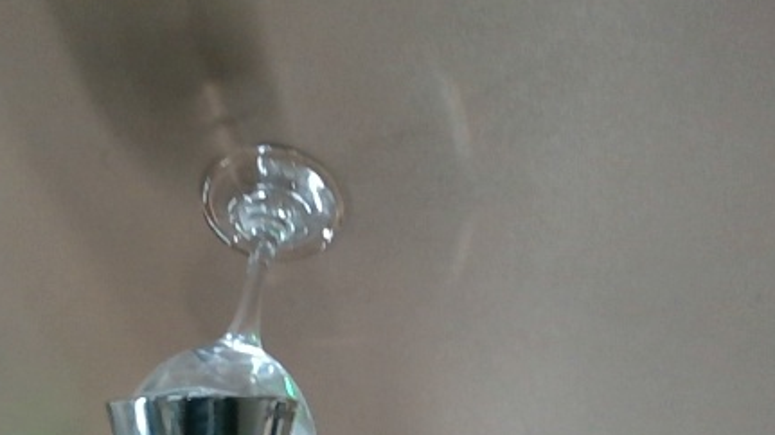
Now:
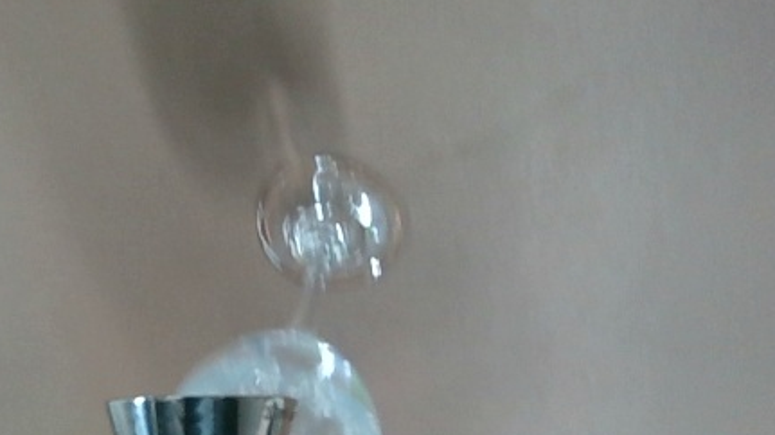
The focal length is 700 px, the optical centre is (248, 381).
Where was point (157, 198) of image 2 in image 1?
[102, 180]
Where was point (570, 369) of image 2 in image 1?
[510, 328]
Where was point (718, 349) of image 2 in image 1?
[645, 311]
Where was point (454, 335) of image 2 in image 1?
[398, 300]
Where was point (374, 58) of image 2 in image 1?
[306, 50]
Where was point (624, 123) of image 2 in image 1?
[553, 111]
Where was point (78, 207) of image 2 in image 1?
[24, 188]
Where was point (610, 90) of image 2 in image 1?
[538, 82]
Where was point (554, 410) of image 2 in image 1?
[496, 364]
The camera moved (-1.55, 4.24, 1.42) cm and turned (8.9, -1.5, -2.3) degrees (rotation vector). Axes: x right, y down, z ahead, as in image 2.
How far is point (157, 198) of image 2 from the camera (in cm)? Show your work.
In image 1: (102, 180)
Lens distortion: small
Corrected for the turn = (102, 180) rotated by (-8.9, 1.5, 2.3) degrees = (131, 289)
Parallax in y = 289 - 198 = 91 px
Pixels from centre = 289 - 381 = -92 px
Depth = (focal length × move down - pixels from centre × move ahead) / parallax = (700 × 4.24 - (-92) × 1.42) / 91 = (2968 - (-130.64)) / 91 = 3098.64 / 91 = 34.1 cm
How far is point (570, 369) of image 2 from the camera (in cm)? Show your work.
In image 1: (510, 328)
Lens distortion: small
Corrected for the turn = (510, 328) rotated by (-8.9, 1.5, 2.3) degrees = (531, 448)
Parallax in y = 448 - 369 = 79 px
Pixels from centre = 448 - 381 = 67 px
Depth = (focal length × move down - pixels from centre × move ahead) / parallax = (700 × 4.24 - 67 × 1.42) / 79 = (2968 - 95.14) / 79 = 2872.86 / 79 = 36.4 cm
